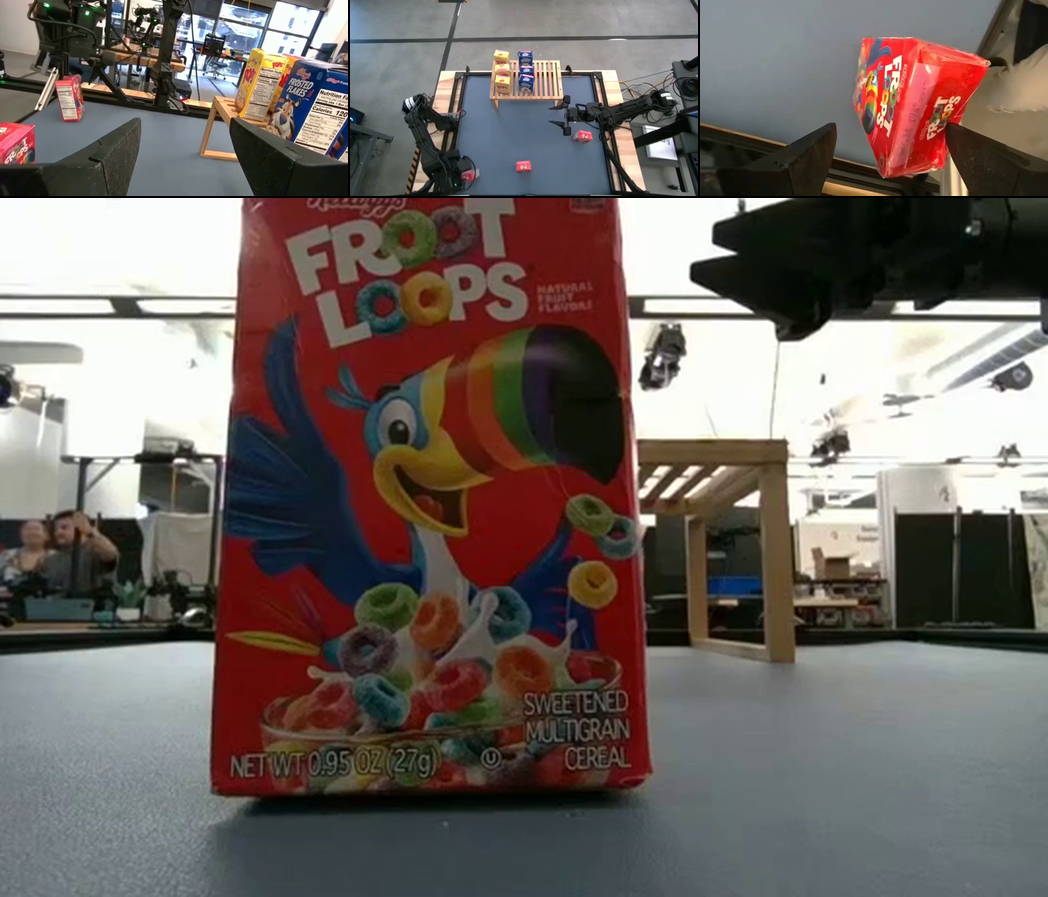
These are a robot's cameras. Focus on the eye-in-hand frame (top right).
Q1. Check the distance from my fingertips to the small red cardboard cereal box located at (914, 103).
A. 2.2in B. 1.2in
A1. B. 1.2in

